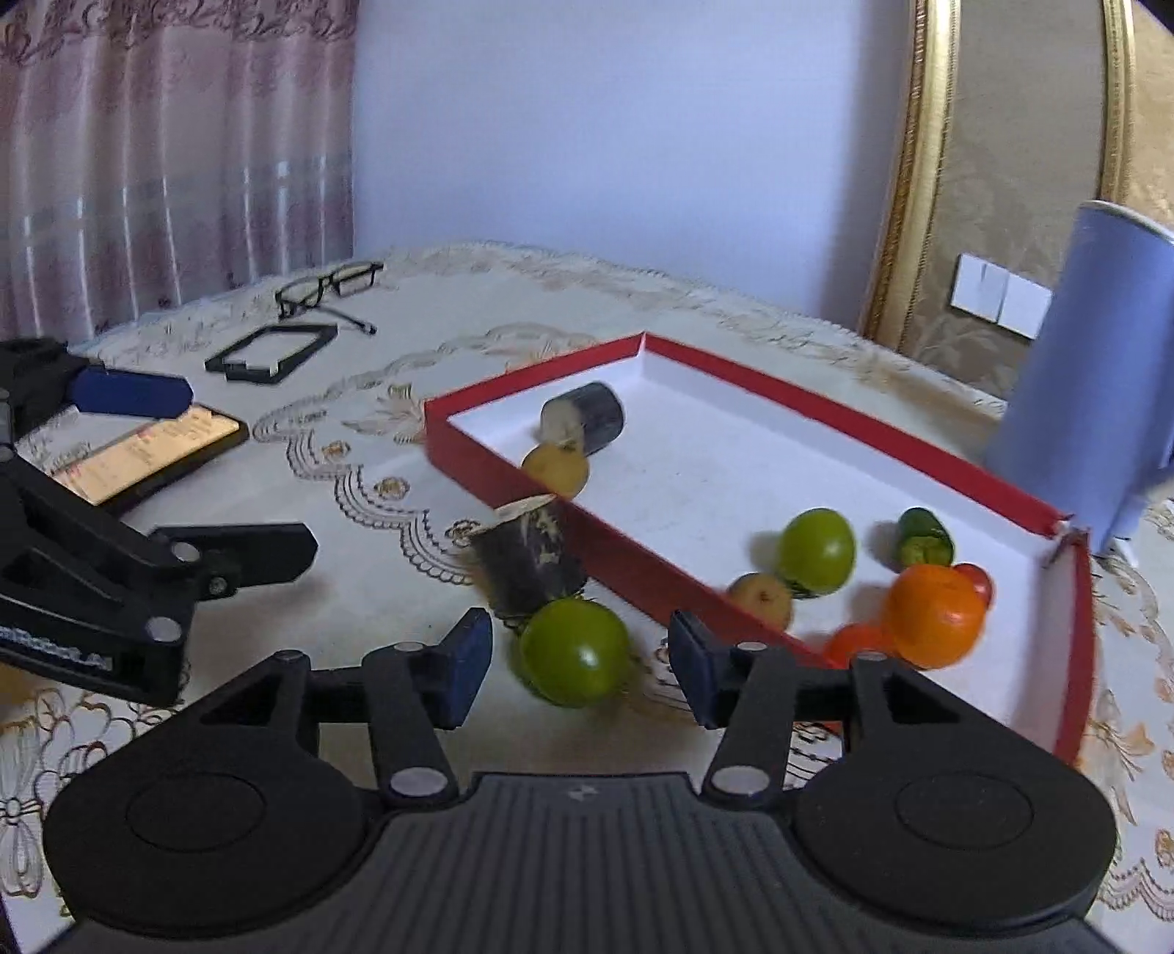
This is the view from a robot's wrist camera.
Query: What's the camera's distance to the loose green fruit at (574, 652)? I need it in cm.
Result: 15.7cm
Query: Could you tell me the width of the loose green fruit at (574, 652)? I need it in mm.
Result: 36mm
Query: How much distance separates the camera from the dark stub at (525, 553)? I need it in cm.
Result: 18.0cm
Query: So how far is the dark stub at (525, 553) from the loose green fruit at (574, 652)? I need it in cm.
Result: 3.9cm
